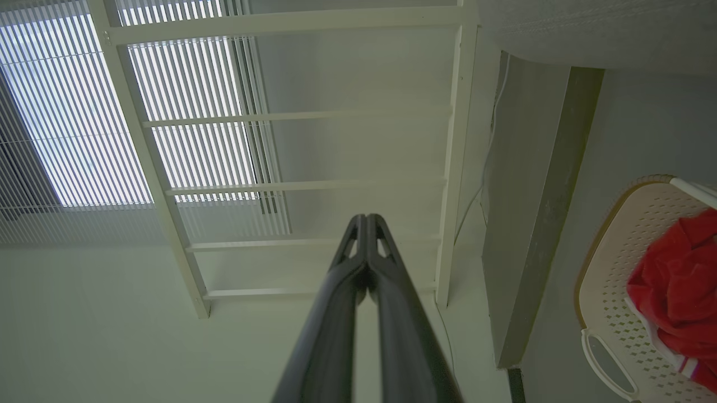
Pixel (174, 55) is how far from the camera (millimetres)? 831 mm
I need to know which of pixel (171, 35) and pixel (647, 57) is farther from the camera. pixel (171, 35)
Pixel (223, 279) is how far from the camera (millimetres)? 1062 mm
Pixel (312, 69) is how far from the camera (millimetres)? 905 mm
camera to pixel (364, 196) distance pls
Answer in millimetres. 1063 mm
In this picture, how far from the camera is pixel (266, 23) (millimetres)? 621 mm
